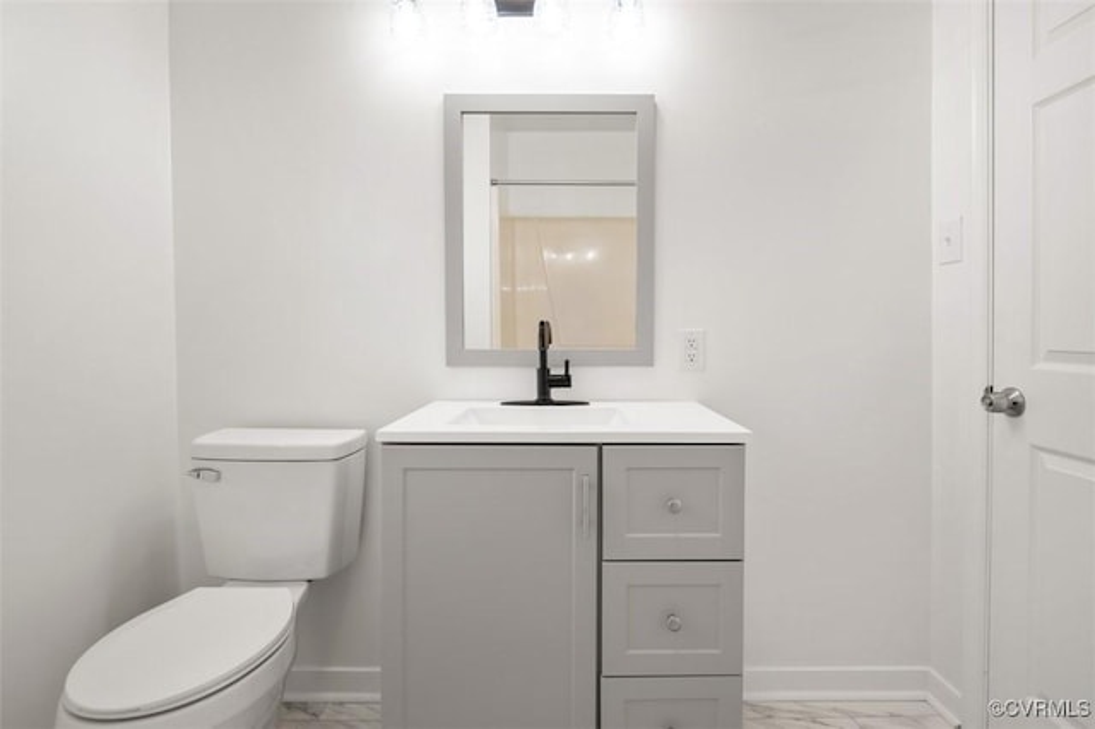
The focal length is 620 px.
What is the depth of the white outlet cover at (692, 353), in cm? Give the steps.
Opposite edges: (693, 328), (693, 372)
Real span: about 12.7 cm
Apparent span = 372 - 328 = 44 px
Distance = focal length * real span / apparent span = 620 * 12.7 / 44 = 179.0 cm
